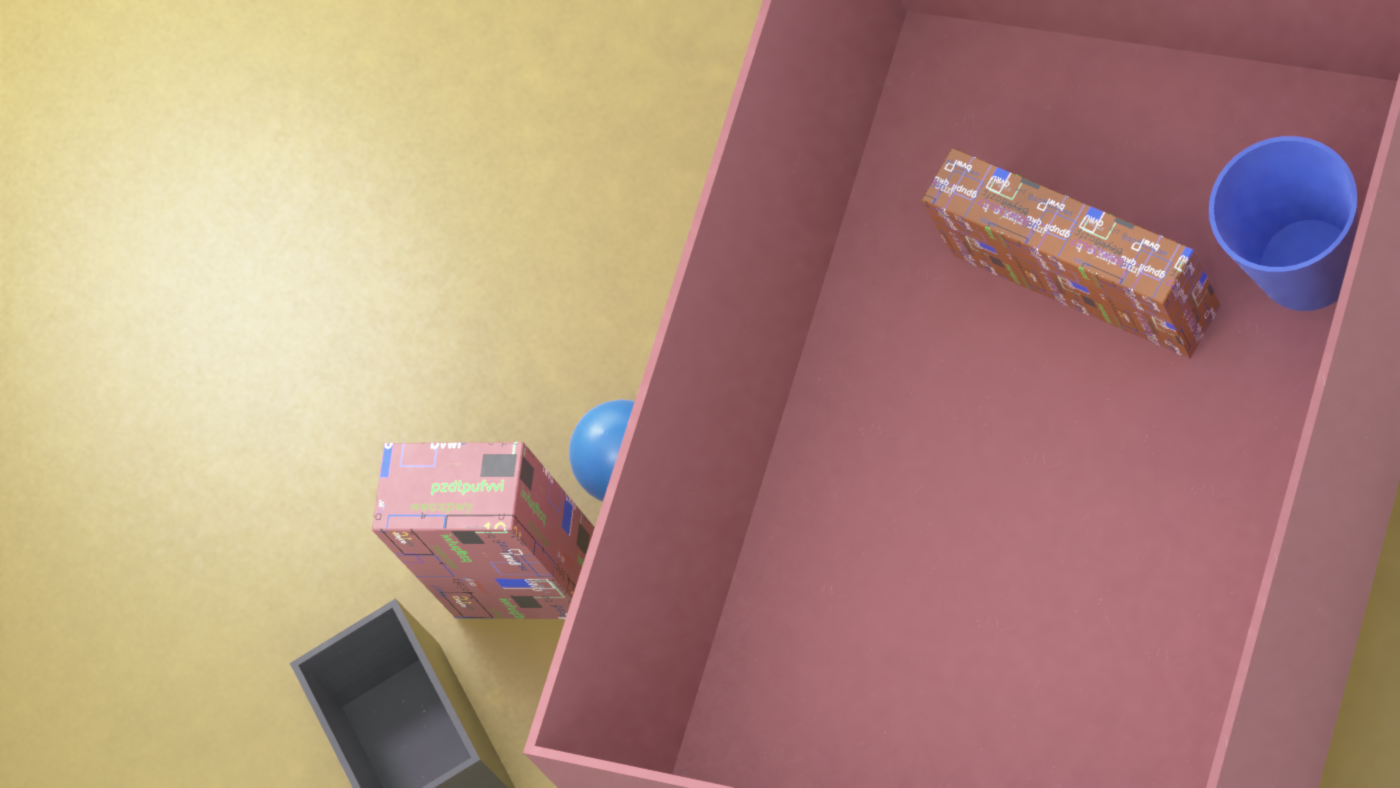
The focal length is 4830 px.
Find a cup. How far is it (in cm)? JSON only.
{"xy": [1288, 219], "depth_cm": 299.3}
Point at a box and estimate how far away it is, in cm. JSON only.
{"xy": [1072, 252], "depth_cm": 294.1}
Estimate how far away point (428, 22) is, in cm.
324.7
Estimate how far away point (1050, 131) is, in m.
3.076
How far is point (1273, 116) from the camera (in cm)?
303.4
